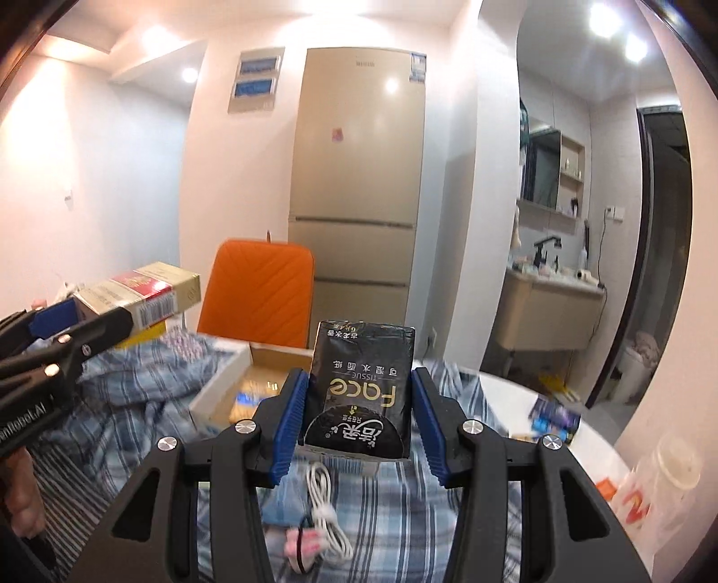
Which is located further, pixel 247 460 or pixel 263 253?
pixel 263 253

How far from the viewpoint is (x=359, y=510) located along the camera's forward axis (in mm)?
226

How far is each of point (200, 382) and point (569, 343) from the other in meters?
1.80

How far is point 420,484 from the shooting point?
0.833 ft

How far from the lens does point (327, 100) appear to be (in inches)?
34.62

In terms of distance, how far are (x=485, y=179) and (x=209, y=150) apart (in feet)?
5.22

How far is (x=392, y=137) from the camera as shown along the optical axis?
36.93 inches

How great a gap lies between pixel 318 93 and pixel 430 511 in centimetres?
126.5

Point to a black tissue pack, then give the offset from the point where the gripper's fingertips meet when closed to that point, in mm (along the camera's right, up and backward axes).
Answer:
[361,385], offset (0, 2, 17)

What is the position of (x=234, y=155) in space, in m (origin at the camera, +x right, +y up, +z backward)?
(-0.757, 0.895, -1.385)

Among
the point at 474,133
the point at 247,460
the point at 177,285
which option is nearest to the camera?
the point at 247,460

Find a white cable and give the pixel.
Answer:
(323, 506)

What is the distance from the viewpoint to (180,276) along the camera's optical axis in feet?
0.52

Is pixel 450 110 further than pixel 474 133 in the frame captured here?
Yes

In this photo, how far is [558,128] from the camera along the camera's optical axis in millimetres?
1263

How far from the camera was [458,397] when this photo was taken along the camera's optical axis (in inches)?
16.14

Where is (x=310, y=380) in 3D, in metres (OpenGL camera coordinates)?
(-0.021, -0.034, -0.116)

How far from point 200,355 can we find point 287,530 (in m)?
0.38

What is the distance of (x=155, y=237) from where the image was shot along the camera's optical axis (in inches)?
99.97
